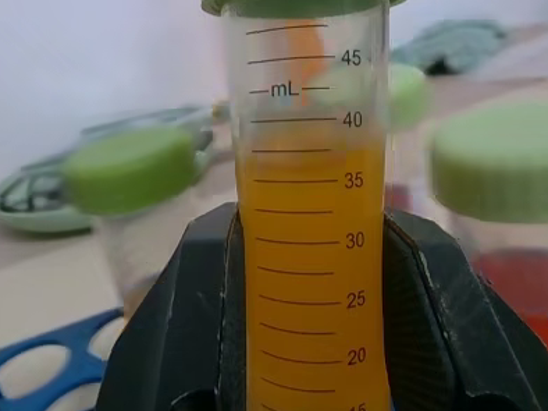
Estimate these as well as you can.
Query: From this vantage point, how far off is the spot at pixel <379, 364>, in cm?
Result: About 9.4 cm.
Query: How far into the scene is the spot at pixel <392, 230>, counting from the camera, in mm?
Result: About 88 mm.
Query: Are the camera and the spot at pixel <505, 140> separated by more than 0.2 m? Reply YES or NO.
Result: NO.
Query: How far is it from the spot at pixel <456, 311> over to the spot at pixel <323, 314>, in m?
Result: About 0.026 m.
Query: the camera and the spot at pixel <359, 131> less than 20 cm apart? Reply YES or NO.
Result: YES.
